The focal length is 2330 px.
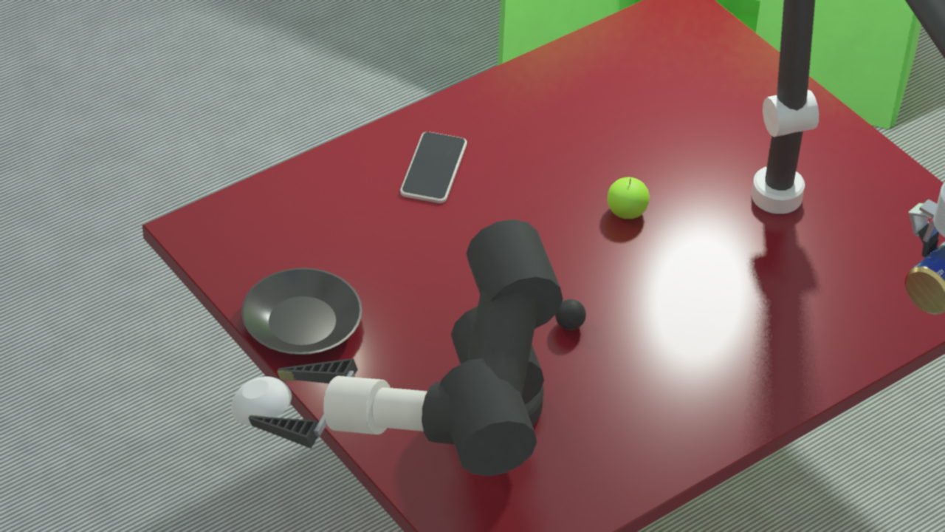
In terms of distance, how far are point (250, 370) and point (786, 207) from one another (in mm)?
1063

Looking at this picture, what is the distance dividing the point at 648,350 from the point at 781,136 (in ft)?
1.237

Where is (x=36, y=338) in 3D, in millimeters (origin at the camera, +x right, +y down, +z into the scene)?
(-752, 126, 4016)

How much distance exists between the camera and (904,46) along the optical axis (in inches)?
170.33

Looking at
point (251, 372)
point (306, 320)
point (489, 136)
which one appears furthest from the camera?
point (251, 372)

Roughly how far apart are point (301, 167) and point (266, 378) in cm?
52.5

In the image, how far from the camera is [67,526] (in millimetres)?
3726

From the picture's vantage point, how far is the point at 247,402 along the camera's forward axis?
116.61 inches

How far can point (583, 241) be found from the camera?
10.933ft

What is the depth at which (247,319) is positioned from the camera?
3.173 metres

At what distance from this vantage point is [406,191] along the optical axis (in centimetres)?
338.5

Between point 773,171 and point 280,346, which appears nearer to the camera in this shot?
point 280,346

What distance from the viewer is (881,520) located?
3784 millimetres

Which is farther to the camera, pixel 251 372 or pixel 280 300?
pixel 251 372

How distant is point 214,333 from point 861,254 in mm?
1235

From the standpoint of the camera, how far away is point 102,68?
4.533m

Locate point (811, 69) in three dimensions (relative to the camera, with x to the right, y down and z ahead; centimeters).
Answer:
(64.6, -37.5, 443.0)
